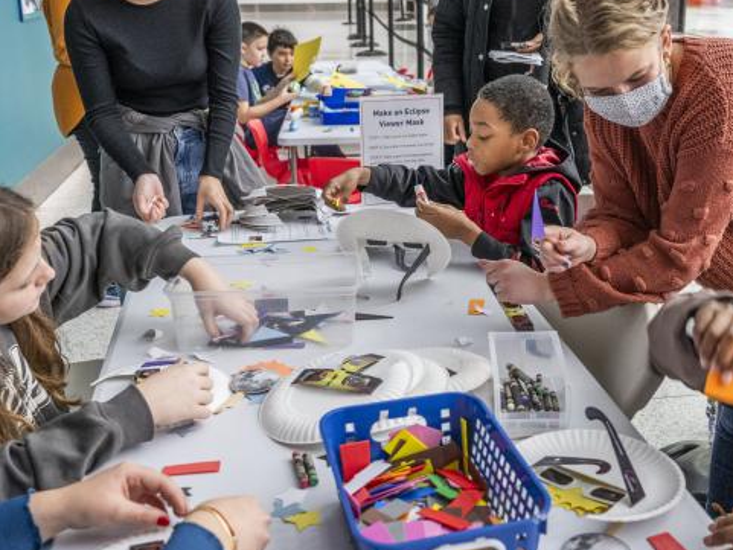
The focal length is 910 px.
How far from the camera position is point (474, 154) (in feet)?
7.66

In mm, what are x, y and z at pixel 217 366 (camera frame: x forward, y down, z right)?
(1553, 152, -247)

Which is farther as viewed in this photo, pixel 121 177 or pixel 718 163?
pixel 121 177

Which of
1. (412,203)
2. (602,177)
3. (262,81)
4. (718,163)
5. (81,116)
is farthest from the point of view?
(262,81)

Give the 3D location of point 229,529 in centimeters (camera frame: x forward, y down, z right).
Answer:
(97, 26, -14)

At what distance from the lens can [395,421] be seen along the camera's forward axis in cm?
120

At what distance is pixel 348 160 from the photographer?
339 centimetres

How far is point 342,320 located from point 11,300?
1.74ft

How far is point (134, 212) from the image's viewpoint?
255cm

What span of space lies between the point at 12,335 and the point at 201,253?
67cm

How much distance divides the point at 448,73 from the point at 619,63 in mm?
2146

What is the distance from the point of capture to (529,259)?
2096 millimetres

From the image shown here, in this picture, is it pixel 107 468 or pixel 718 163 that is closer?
pixel 107 468

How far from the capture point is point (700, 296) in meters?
1.27

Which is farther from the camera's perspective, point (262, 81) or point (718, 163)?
point (262, 81)

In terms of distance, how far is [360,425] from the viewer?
1.18 metres

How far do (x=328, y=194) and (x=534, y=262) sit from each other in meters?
0.60

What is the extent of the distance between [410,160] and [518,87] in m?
0.53

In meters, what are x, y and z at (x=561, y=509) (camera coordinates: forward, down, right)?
(1.10, 0.29, 0.24)

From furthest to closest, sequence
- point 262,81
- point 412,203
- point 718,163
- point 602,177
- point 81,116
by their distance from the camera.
point 262,81
point 81,116
point 412,203
point 602,177
point 718,163

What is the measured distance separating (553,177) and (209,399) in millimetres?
1146

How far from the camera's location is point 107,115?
252 cm

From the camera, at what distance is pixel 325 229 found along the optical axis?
2.27 metres
